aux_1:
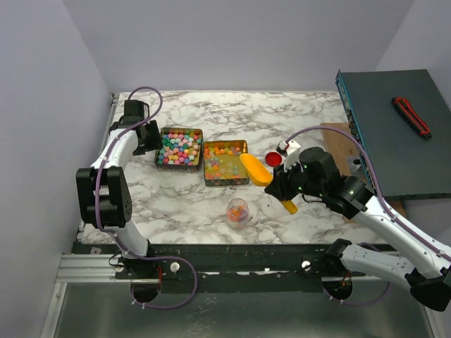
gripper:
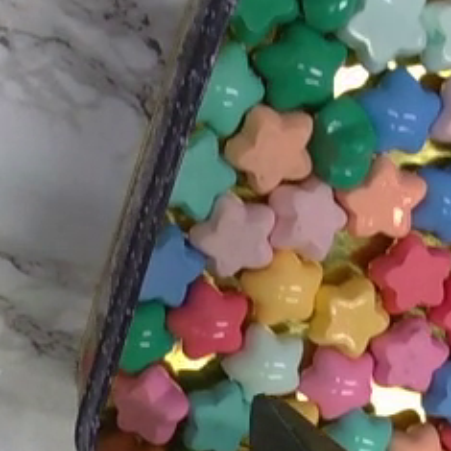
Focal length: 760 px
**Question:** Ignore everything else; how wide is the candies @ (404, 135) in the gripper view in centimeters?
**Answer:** 1.9

